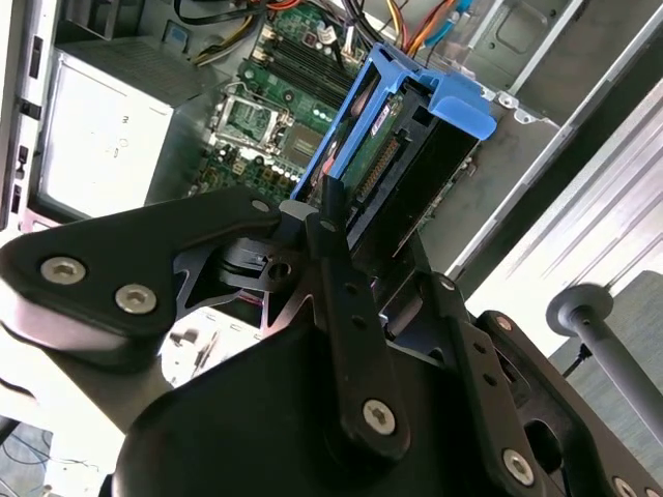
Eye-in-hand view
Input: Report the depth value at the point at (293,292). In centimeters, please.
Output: 11.4 centimeters
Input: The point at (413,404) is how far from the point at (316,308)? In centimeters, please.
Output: 2.7 centimeters
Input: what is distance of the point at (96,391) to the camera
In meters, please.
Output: 0.063 meters
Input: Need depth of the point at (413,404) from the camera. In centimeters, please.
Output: 7.8 centimeters
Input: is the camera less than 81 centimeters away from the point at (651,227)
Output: Yes
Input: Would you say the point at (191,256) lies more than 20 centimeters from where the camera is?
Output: No
